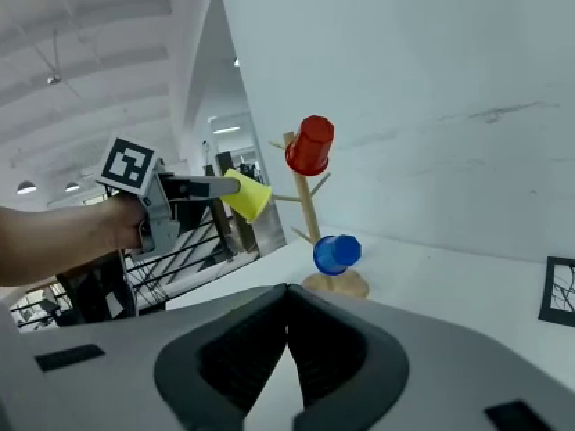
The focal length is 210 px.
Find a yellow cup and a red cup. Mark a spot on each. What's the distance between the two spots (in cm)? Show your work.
Yellow cup: at (252, 198), depth ≈ 32.7 cm
Red cup: at (308, 154), depth ≈ 30.1 cm
Offset across the image ≈ 10.8 cm
Depth offset = 32.7 − 30.1 = 2.6 cm
Distance = √(offset across the image² + depth offset²) = √(10.8² + 2.6²) = 11.1 cm
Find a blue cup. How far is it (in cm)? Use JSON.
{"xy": [338, 252], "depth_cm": 31.5}
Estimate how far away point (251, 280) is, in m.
0.550
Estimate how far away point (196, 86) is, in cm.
219.8
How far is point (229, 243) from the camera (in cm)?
244.4
